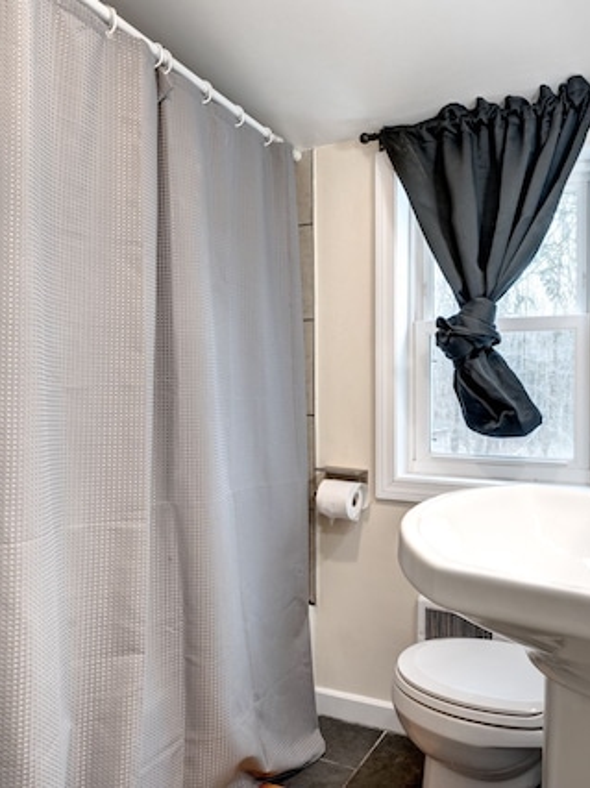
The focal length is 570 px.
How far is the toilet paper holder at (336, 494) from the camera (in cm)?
197.8
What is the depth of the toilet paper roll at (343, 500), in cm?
188.1
